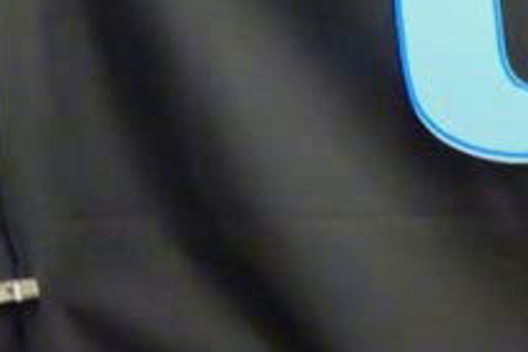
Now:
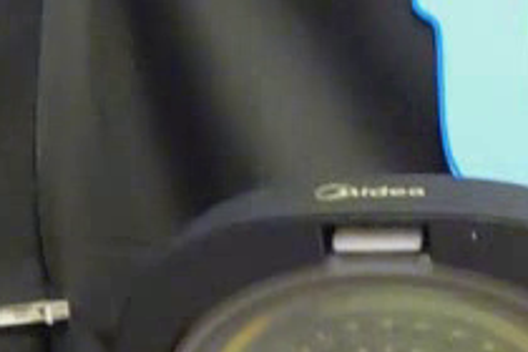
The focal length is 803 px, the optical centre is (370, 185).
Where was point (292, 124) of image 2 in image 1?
[252, 78]
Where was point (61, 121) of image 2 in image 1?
[19, 97]
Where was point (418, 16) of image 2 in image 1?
out of view
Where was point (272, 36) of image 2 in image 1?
out of view
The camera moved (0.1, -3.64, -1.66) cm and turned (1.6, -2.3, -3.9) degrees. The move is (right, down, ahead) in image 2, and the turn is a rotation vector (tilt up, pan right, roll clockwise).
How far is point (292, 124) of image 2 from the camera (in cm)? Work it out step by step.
In image 1: (252, 78)
Lens distortion: too large to triangulate
Depth by eye ≈ 89.4 cm
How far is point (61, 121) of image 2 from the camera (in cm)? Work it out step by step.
In image 1: (19, 97)
Lens distortion: too large to triangulate
Depth by eye ≈ 98.6 cm
